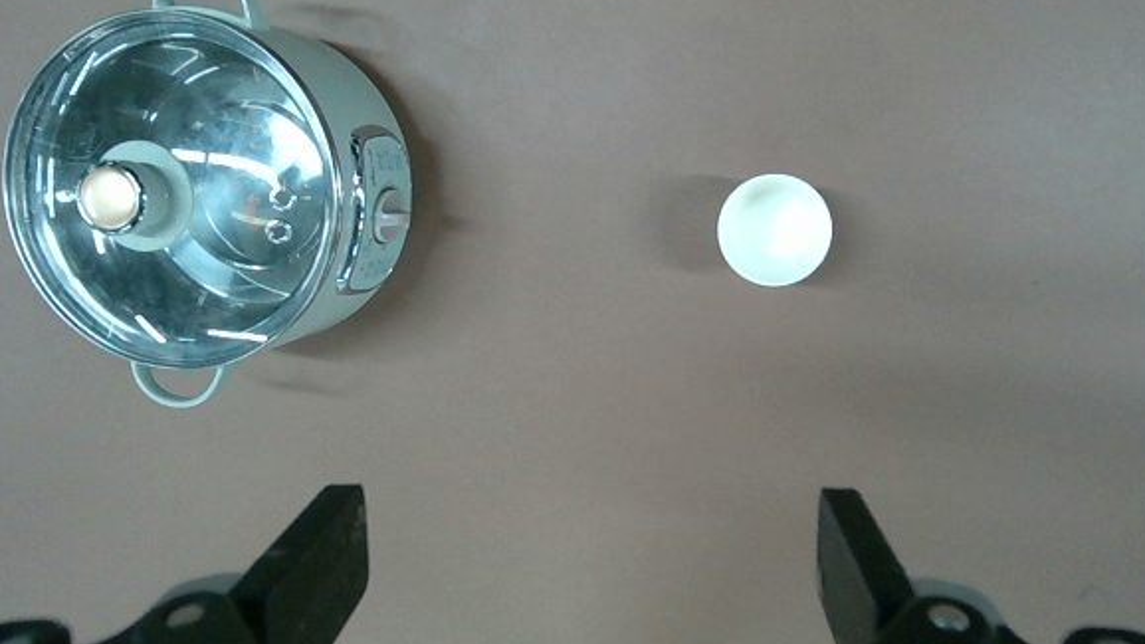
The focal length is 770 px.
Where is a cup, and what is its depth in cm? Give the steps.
Pixel: (773, 230)
Edges: (718, 230), (832, 230)
Size in the image = 832 - 718 = 114 px
Physical size: about 7.8 cm
Depth = focal length * physical size / size in the image = 770 * 7.8 / 114 = 52.7 cm
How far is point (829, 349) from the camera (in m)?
0.613
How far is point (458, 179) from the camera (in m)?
0.629
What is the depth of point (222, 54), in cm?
52.8
